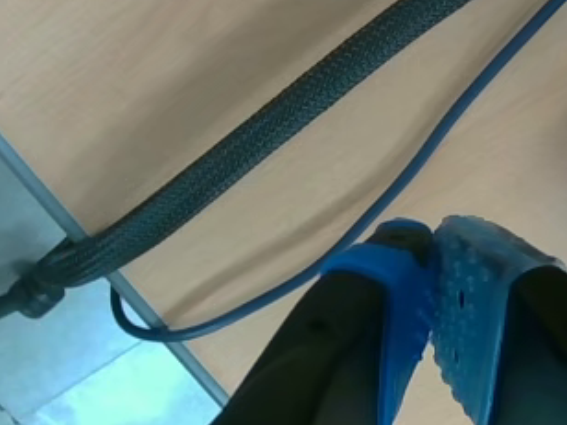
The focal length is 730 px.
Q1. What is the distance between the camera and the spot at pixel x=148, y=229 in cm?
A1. 27.9 centimetres.

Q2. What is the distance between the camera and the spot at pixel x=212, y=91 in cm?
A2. 28.3 centimetres.

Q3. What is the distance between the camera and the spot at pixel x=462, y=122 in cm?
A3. 29.0 centimetres.

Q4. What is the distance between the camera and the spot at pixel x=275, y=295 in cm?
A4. 31.1 centimetres.

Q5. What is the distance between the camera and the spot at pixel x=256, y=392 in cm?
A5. 7.8 centimetres.

